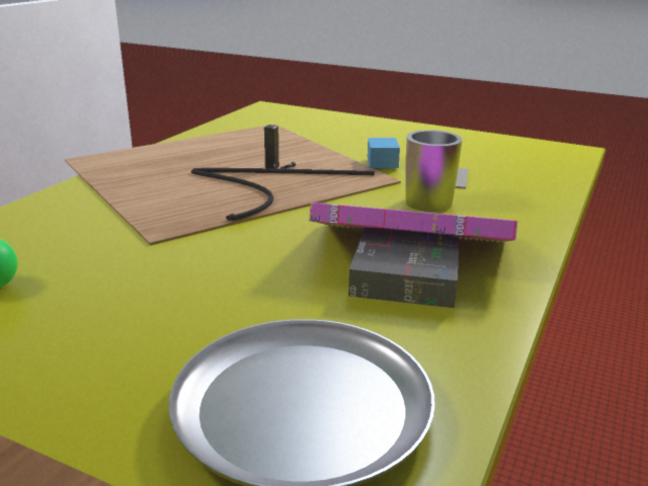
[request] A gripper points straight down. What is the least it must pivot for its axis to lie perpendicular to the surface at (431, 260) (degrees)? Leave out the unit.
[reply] 0
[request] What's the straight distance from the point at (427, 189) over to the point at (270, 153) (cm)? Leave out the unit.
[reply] 20.6
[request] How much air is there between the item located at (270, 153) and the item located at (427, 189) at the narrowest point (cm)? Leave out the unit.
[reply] 16.6
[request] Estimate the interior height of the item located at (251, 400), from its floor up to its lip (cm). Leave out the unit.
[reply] 1.1
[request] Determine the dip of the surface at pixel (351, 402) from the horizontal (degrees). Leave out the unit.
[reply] 0
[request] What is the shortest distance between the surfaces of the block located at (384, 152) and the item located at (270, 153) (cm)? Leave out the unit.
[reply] 10.9
